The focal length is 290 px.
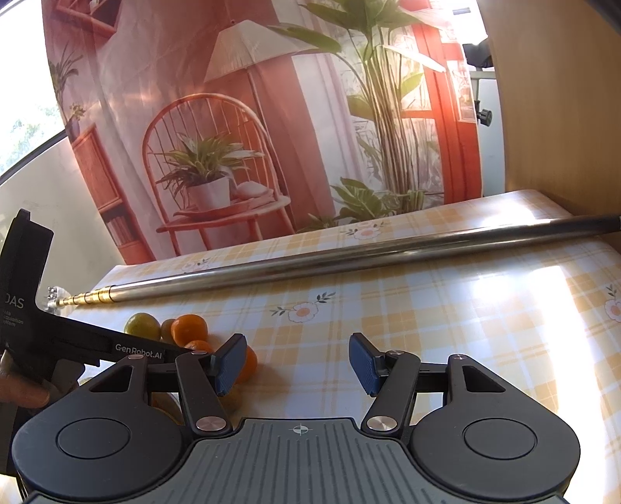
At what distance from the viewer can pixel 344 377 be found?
21.4 centimetres

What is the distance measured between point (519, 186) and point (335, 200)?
45.0 cm

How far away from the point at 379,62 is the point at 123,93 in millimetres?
704

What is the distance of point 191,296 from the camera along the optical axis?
382mm

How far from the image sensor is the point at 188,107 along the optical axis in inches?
24.78

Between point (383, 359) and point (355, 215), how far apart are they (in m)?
0.67

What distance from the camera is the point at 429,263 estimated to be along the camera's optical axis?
29.5 cm

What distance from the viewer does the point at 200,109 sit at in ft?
2.07

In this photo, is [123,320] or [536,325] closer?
[536,325]

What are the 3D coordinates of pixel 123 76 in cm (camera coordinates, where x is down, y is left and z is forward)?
(-56.6, 50.8, 58.7)

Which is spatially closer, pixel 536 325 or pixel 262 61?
pixel 536 325

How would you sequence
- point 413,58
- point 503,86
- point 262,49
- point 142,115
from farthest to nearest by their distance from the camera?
point 142,115, point 262,49, point 413,58, point 503,86

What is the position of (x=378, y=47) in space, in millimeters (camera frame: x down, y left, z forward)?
(-478, -172, 467)

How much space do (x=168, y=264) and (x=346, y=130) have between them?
48.3cm

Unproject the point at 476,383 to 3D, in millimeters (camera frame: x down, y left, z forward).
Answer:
(34, -55, 72)

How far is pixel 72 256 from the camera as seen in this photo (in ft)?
3.53

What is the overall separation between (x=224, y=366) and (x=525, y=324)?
0.772 ft

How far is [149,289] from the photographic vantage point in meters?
0.40

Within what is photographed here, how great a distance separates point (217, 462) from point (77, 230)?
4.764 ft

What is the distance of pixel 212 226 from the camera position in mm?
840

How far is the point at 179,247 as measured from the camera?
91.8cm

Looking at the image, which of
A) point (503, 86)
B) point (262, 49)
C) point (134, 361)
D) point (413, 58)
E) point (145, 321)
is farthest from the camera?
point (262, 49)
